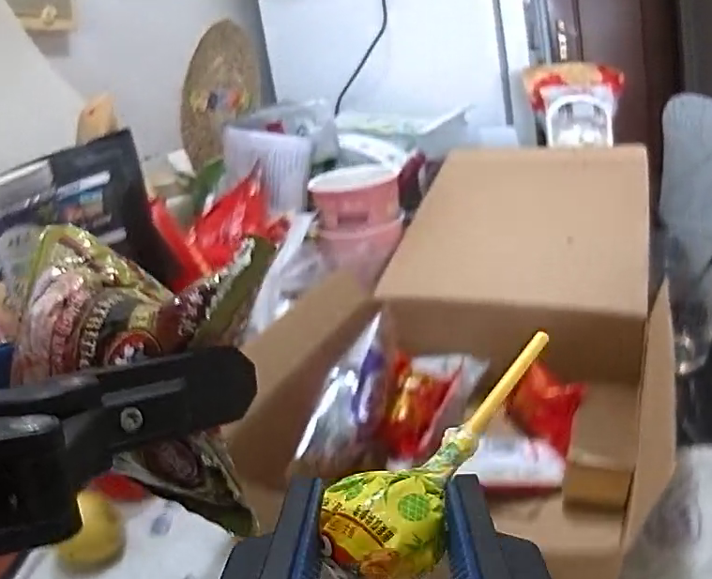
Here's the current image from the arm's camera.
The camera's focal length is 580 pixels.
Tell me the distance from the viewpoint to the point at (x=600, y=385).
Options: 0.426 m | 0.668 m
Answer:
0.426 m
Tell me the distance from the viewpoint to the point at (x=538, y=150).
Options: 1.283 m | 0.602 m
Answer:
0.602 m
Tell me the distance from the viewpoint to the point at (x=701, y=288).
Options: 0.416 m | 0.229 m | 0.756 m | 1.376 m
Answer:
0.416 m
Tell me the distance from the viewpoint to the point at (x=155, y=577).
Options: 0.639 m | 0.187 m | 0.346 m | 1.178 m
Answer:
0.346 m
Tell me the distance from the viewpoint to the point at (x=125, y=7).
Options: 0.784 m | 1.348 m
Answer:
0.784 m
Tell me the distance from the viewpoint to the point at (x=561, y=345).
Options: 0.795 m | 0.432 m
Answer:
0.432 m
